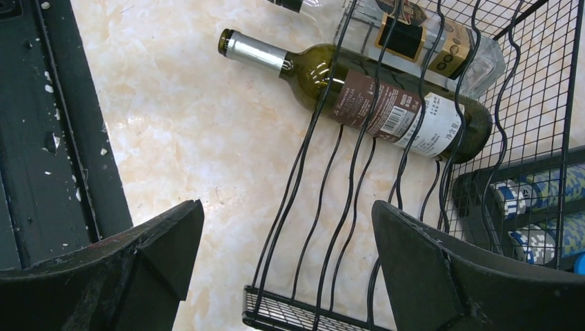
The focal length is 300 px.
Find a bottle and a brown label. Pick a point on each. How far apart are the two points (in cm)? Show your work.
Bottle: at (301, 68), depth: about 30.2 cm
Brown label: at (448, 65), depth: about 32.7 cm
Offset in the image plane: about 16.3 cm
Depth offset = 32.7 - 30.2 = 2.5 cm
Straight-line distance = sqrt(offset in the image plane^2 + depth offset^2) = sqrt(16.3^2 + 2.5^2) = 16.5 cm
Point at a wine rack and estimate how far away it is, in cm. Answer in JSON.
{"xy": [532, 27], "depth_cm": 44.3}
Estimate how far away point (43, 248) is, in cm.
29.1
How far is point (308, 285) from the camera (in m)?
0.320
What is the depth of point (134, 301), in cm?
8.6
